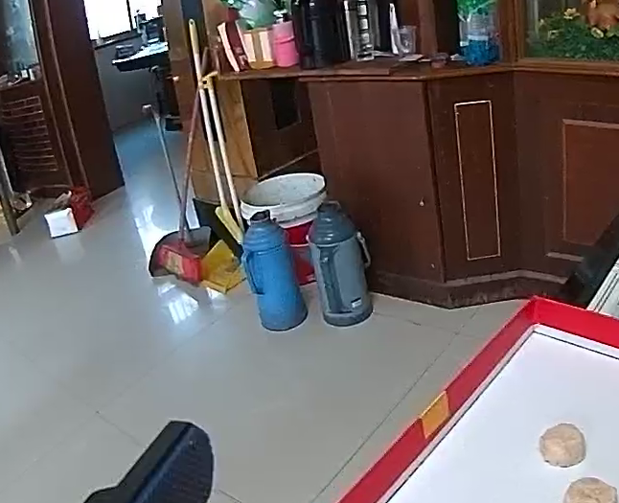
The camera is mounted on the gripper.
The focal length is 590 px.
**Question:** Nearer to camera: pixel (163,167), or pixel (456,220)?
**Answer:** pixel (456,220)

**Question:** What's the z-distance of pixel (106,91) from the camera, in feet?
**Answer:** 13.9 feet

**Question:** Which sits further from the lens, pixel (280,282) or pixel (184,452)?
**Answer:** pixel (280,282)

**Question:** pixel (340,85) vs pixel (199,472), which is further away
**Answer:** pixel (340,85)

